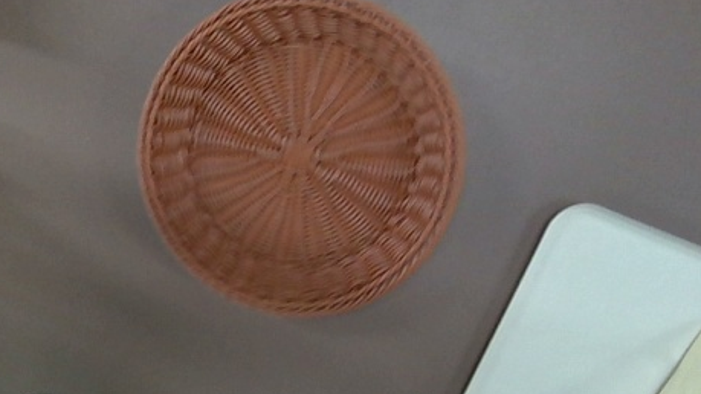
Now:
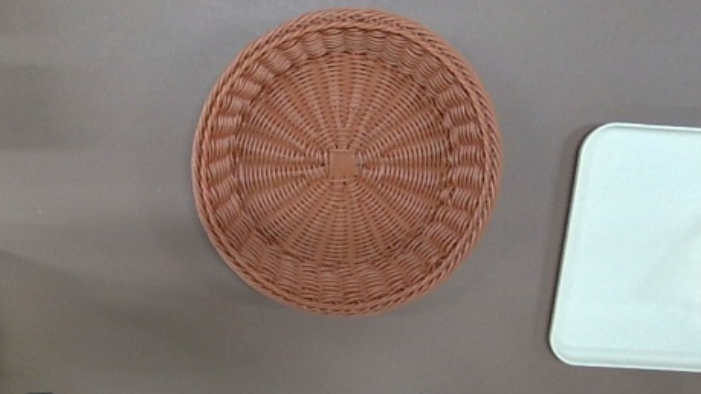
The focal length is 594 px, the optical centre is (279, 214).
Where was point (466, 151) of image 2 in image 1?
[426, 183]
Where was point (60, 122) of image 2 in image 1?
[42, 24]
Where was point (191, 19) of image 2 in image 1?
out of view
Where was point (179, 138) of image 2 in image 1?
[150, 76]
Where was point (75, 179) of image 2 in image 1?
[39, 84]
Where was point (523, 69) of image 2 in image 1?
[515, 120]
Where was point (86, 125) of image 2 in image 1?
[65, 35]
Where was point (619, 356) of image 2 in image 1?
out of view
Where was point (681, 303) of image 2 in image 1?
out of view
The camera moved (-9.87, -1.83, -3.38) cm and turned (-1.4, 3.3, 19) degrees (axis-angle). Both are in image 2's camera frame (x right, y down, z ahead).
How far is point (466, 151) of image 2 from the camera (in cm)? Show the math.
In image 1: (426, 183)
Lens distortion: small
With the camera's turn undone = (426, 183) rotated by (1.4, -3.3, -19) degrees = (371, 129)
Disparity in x = 371 - 466 = -95 px
Pixels from centre = 371 - 279 = 92 px
Depth = (focal length · move right - pixels from centre · move ahead) / disparity = (594 · (-9.87) - 92 · (-3.38)) / (-95) = (-5862.78 - (-310.96)) / (-95) = -5551.82 / (-95) = 58.4 cm
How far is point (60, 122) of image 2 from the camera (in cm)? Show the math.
In image 1: (42, 24)
Lens distortion: small
With the camera's turn undone = (42, 24) rotated by (1.4, -3.3, -19) degrees = (-54, 99)
Disparity in x = -54 - 60 = -114 px
Pixels from centre = -54 - 279 = -333 px
Depth = (focal length · move right - pixels from centre · move ahead) / disparity = (594 · (-9.87) - (-333) · (-3.38)) / (-114) = (-5862.78 - 1125.54) / (-114) = -6988.32 / (-114) = 61.3 cm
